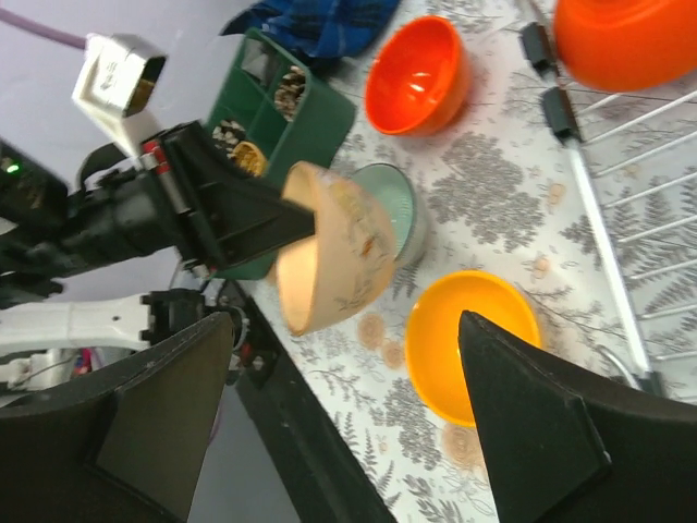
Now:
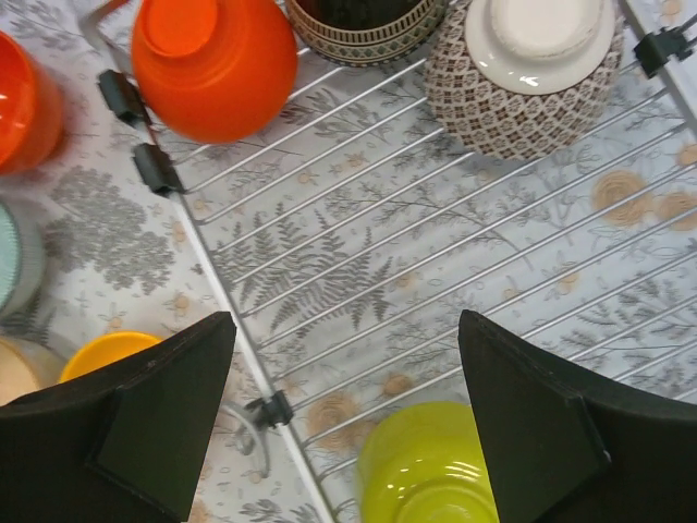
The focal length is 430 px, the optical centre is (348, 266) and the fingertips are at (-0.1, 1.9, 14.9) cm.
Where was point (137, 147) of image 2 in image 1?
[547, 91]
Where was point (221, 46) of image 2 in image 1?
out of view
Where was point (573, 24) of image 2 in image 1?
out of view
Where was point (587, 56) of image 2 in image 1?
out of view
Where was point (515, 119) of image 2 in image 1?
out of view
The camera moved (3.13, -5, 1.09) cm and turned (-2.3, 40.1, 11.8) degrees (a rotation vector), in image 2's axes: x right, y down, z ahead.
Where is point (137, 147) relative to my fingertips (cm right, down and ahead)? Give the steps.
Match in image 1: (547, 91)
Lens distortion: small
With the camera's turn undone = (547, 91) rotated by (2.3, -40.1, -11.8) degrees = (192, 72)
Shift in y = 72 − 147 = -75 px
Pixels from centre = 72 − 266 = -194 px
Depth = (focal length × move down − pixels from centre × move ahead) ÷ shift = (430 × (-5) − (-194) × 1.09) ÷ (-75) = (-2150 − (-211.46)) ÷ (-75) = -1938.54 ÷ (-75) = 25.8 cm
Right of the camera ≈ -12.9 cm
Down from the camera ≈ -7.2 cm
Offset = (right, down, depth) − fingertips = (-12.9, -7.2, 25.8) − (-0.1, 1.9, 14.9) = (-12.8, -9.1, 10.9) cm
Would the fingertips close on that exact spot? no
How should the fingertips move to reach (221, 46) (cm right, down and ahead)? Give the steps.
Match in image 1: out of view, so can't triangulate
Estimated depth ≈ 24.4 cm
Right of the camera = (x − centre x) × depth ÷ focal length = (221 − 348) × 24.4 ÷ 430 = -7.2 cm
Down from the camera = (y − centre y) × depth ÷ focal length = (46 − 266) × 24.4 ÷ 430 = -12.5 cm
Offset = (right, down, depth) − fingertips = (-7.2, -12.5, 24.4) − (-0.1, 1.9, 14.9) = (-7.1, -14.4, 9.5) cm
Would the fingertips close on that exact spot? no
